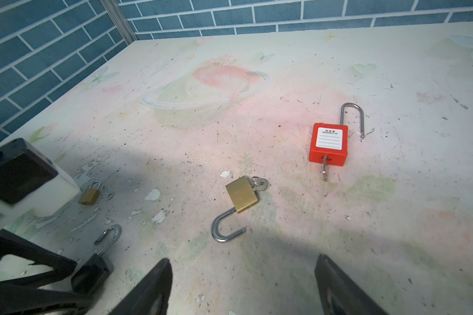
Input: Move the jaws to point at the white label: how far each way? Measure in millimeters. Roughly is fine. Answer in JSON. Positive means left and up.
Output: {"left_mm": -107, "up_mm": 17}
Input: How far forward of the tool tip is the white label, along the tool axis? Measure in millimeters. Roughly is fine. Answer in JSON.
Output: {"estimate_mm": 140}
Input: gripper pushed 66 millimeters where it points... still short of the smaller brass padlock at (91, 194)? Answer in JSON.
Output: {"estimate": true}
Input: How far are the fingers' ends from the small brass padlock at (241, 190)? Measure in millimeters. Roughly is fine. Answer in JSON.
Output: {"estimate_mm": 115}
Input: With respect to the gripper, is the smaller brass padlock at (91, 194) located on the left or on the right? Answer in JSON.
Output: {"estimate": "left"}
